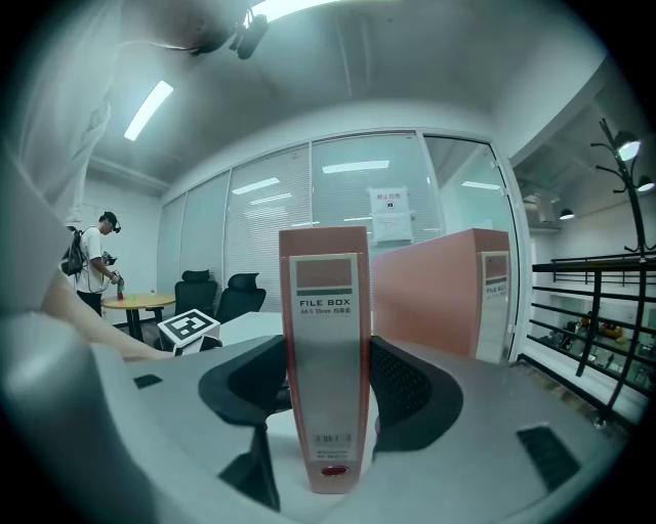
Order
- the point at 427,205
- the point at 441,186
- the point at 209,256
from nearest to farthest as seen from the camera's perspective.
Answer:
the point at 427,205 < the point at 441,186 < the point at 209,256

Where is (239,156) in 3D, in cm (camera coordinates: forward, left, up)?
(166.9, 115.7, 140.6)

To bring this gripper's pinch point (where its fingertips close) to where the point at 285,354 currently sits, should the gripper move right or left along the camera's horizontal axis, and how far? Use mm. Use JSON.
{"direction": "left", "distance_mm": 19}

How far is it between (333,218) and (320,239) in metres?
1.292

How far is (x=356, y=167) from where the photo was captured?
129.8cm

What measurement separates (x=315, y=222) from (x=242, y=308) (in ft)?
3.167

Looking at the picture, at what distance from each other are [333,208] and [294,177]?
55.1cm

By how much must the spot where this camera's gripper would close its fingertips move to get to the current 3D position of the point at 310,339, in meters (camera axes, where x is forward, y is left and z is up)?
(-0.019, 0.003, 0.006)

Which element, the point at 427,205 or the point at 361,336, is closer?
the point at 361,336

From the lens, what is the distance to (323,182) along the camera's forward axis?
1.364m

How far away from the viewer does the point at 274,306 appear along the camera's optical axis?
142.7cm

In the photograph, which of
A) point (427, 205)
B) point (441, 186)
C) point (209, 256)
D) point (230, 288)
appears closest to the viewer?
point (427, 205)

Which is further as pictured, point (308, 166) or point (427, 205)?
point (308, 166)

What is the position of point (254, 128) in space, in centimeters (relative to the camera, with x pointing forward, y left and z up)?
(162.1, 98.1, 182.8)

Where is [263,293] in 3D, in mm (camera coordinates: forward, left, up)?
(1182, 500, -256)

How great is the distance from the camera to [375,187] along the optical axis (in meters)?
1.251

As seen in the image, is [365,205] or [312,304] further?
[365,205]

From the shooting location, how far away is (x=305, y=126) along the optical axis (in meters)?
1.442

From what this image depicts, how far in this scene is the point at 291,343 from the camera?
8.8 centimetres

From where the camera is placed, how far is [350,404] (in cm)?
8.3

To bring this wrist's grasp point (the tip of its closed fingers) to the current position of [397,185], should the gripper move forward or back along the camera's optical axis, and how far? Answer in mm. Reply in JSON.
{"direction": "forward", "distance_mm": 1100}

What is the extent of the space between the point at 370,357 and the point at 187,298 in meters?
2.036

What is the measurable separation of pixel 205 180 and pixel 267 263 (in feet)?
5.821

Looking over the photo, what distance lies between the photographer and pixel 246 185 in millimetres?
1599

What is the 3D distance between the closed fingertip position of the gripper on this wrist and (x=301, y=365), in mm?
25

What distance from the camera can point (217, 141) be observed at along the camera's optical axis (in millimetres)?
1790
